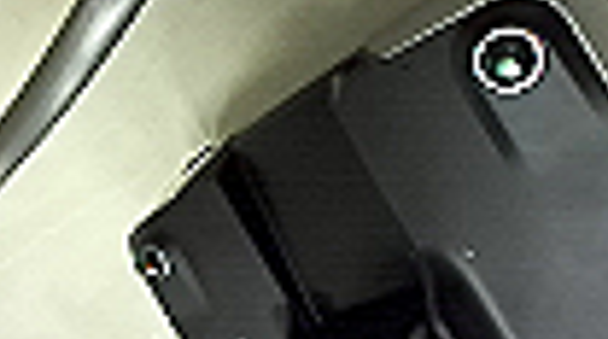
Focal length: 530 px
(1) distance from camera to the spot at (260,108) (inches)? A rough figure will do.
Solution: 35 in.
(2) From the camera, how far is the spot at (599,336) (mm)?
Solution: 462 mm.
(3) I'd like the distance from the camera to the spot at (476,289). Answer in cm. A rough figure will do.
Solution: 50 cm.
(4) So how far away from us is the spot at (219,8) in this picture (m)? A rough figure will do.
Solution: 0.84 m.
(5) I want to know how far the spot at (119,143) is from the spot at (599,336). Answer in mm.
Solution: 920 mm.
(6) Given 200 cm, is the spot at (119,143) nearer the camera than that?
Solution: Yes.
